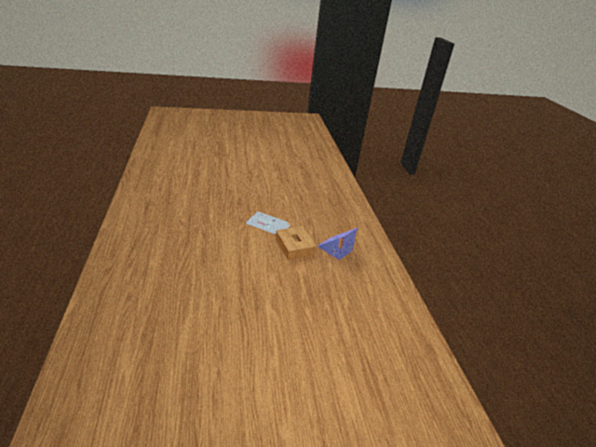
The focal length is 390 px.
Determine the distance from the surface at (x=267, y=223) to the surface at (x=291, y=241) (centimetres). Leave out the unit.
10.4
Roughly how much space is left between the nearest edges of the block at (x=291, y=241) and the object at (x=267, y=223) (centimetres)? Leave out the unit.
0.6
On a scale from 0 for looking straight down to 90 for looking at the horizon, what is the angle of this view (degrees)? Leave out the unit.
55
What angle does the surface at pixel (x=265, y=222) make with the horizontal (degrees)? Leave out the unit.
0
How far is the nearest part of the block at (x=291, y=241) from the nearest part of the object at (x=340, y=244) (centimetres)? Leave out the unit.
1.6
